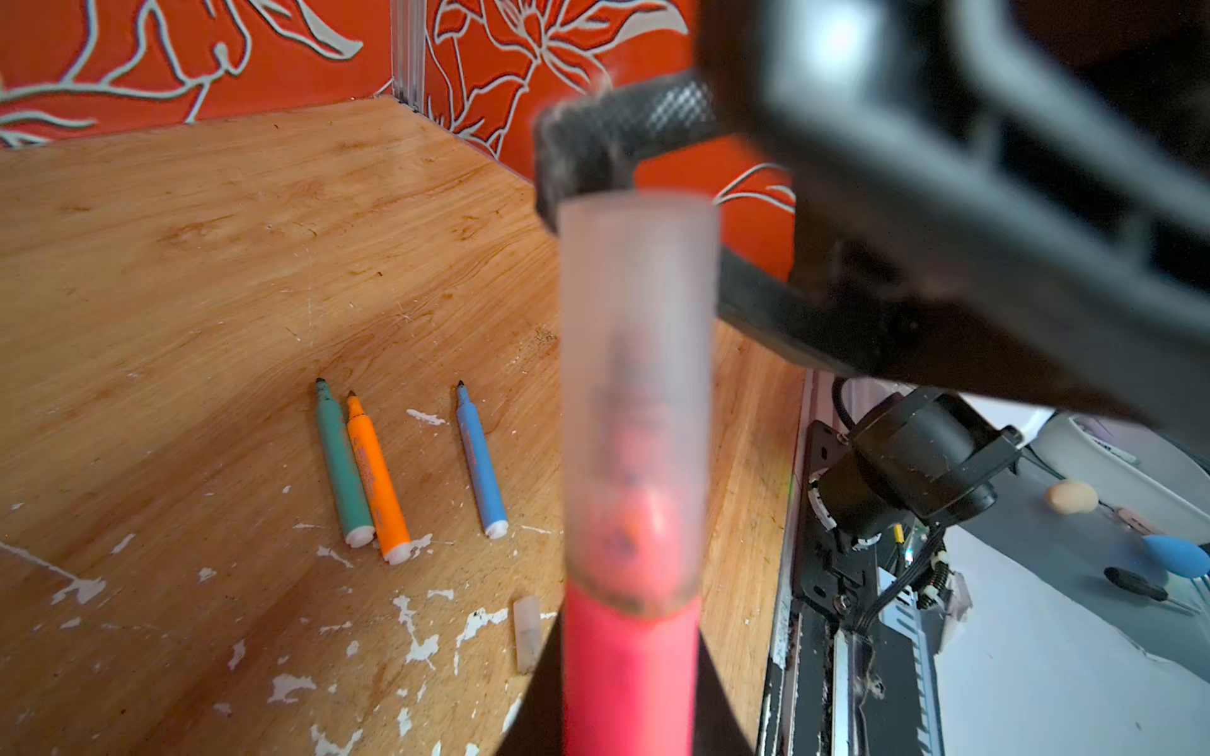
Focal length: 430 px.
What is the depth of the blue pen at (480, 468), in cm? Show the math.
True size ≈ 12.0 cm
Endpoints: (459, 382), (498, 538)
Size in pixels = √((498 - 459)² + (538 - 382)²) = 161 px
Depth = focal length × true size / size in pixels = 430 × 12.0 / 161 = 32.0 cm
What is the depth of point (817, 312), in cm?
8.6
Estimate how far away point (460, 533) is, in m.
0.277
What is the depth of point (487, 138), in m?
0.697
